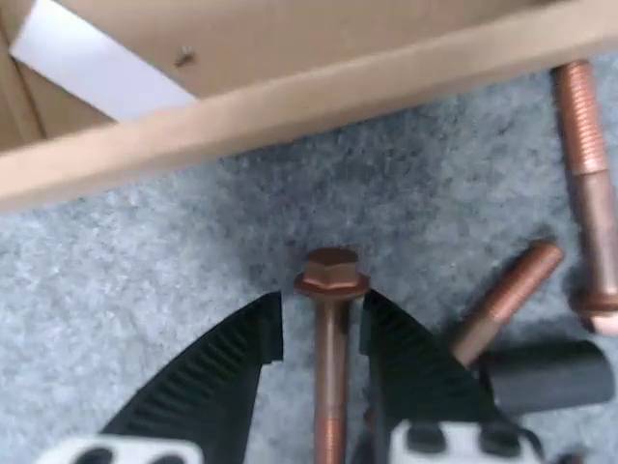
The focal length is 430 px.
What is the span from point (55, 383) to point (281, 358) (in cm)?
7.4

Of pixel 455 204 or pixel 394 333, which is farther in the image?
pixel 455 204

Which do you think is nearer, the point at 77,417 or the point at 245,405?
the point at 245,405

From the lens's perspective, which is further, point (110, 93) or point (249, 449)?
point (249, 449)

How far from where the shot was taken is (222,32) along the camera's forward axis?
11.7cm

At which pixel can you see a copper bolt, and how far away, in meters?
(328, 338), 0.123 meters

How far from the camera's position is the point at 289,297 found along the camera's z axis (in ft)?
0.433

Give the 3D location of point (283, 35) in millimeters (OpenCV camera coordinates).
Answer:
(-6, -53, 117)

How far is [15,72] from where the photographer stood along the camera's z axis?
0.381ft

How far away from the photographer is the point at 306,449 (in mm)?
141

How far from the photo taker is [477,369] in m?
0.131

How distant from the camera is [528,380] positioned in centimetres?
12.0

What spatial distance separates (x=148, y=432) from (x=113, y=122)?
8.1 cm

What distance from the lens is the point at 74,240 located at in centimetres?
12.8

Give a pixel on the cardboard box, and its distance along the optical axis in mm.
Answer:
(291, 107), 57 mm

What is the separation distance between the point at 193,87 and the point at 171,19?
0.018 meters

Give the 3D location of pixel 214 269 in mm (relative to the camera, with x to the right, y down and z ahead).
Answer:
(-28, 11, 130)

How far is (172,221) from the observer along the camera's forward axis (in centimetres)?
12.8

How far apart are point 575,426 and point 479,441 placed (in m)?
0.093
